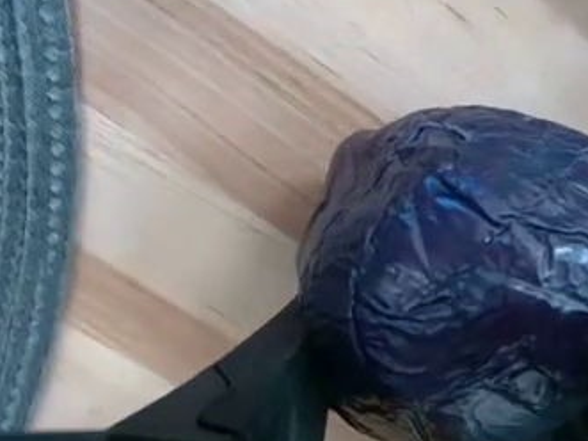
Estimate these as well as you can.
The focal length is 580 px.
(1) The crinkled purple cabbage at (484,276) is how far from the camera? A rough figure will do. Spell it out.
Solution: seven centimetres
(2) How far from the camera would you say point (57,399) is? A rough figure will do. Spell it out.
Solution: fifteen centimetres
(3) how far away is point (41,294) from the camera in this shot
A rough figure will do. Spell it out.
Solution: fourteen centimetres
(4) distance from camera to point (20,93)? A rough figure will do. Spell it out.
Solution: thirteen centimetres
